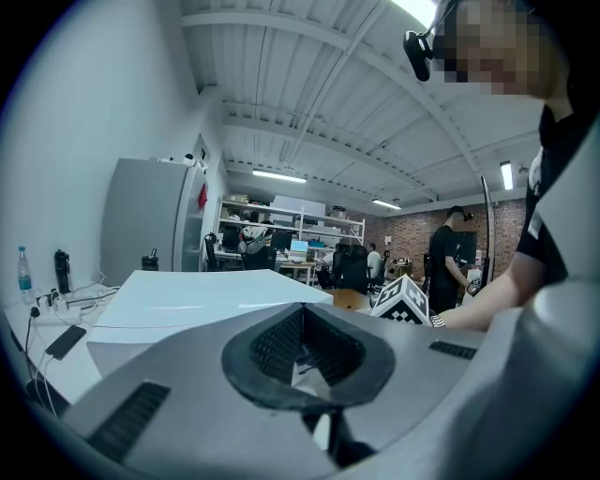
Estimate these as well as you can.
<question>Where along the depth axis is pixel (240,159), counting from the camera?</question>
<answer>Somewhere near 3.052 m.</answer>
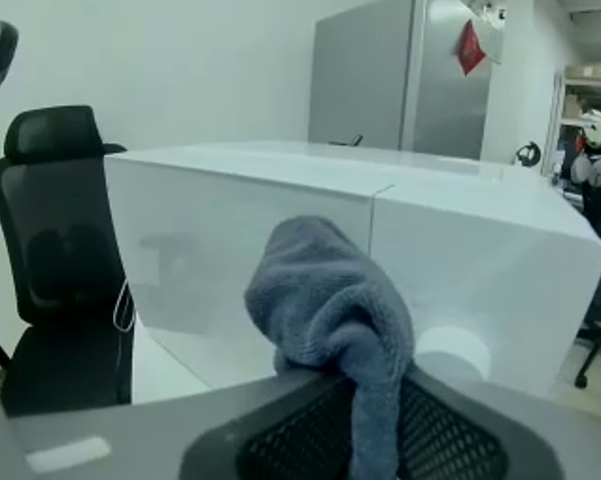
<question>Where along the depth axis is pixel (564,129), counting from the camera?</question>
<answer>Somewhere near 1.989 m.</answer>
